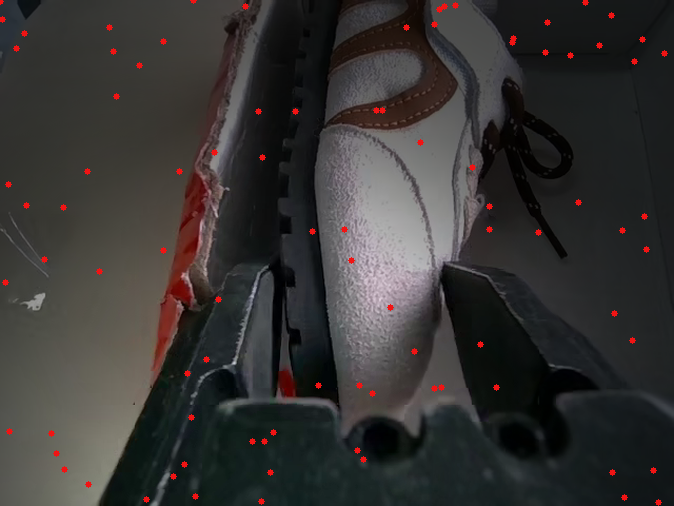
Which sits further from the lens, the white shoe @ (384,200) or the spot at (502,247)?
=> the spot at (502,247)
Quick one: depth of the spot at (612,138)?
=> Maybe 17.5cm.
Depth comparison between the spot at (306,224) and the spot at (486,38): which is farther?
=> The farther one is the spot at (486,38).
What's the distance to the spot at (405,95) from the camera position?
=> It's 10.8cm away.
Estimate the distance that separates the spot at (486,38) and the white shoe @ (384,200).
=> About 6.7cm, straight-line.
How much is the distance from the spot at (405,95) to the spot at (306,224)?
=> The distance is about 4.6cm.
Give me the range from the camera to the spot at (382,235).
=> Its depth is about 8.9cm.
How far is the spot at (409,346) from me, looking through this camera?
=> Around 8.8cm.
